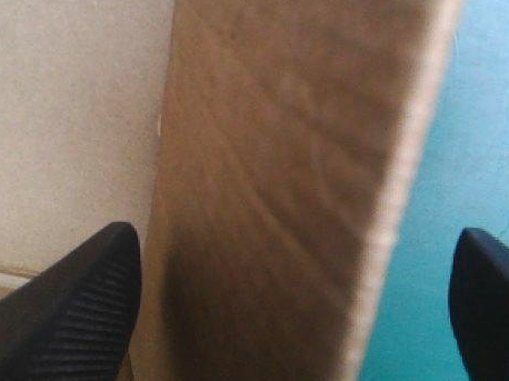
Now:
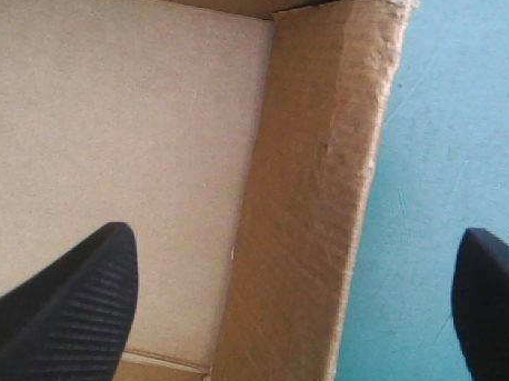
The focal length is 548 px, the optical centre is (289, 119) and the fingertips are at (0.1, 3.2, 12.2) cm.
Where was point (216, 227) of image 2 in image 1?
[126, 74]
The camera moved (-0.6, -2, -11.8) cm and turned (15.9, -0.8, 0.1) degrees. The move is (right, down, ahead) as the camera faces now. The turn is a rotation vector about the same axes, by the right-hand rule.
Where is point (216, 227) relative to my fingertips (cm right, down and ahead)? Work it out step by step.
Same point in image 1: (126, 74)
Lens distortion: small
Corrected for the turn = (126, 74) rotated by (-15.9, 0.8, -0.1) degrees = (132, 228)
Disparity in x = 132 − 216 = -84 px
Pixels from centre = 132 − 289 = -157 px
Depth = (focal length × move right − pixels from centre × move ahead) / disparity = (548 × (-0.6) − (-157) × (-11.8)) / (-84) = (-328.8 − 1852.6) / (-84) = -2181.4 / (-84) = 26.0 cm
Right of the camera = (x − centre x) × depth / focal length = (216 − 289) × 26.0 / 548 = -3.5 cm
Down from the camera = (y − centre y) × depth / focal length = (227 − 119) × 26.0 / 548 = 5.1 cm
From the fingertips = (right, down, depth) − fingertips = (-3.5, 5.1, 26.0) − (0.1, 3.2, 12.2) = (-3.6, 1.9, 13.8) cm
If I closed now, would that point be between the fingertips? no
